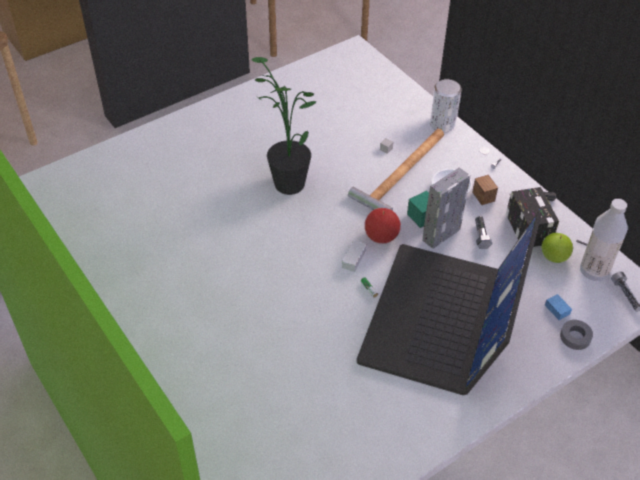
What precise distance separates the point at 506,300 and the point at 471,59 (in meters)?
1.211

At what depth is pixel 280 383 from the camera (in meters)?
1.754

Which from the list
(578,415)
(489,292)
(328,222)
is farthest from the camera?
(578,415)

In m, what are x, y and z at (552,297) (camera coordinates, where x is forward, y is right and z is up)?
(1.876, 0.489, -0.121)

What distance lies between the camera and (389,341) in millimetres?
1808

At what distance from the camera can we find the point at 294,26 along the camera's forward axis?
3.718m

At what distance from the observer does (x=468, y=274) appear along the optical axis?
1.925 meters

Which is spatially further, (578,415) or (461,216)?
(578,415)

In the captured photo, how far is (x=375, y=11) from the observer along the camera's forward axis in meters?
3.796

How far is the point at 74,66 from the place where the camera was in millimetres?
3527

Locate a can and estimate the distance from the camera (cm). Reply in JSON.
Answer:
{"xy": [445, 105], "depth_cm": 217.8}

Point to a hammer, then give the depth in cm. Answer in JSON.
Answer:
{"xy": [396, 175], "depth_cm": 210.9}

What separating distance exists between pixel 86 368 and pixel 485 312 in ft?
2.750

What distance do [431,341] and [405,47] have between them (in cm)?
207.7

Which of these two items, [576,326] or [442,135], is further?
[442,135]

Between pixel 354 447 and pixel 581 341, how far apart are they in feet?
1.701

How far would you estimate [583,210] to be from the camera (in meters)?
2.582

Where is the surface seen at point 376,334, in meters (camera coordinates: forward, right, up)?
(1.819, 0.115, -0.193)

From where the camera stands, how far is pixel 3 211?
1.459 meters
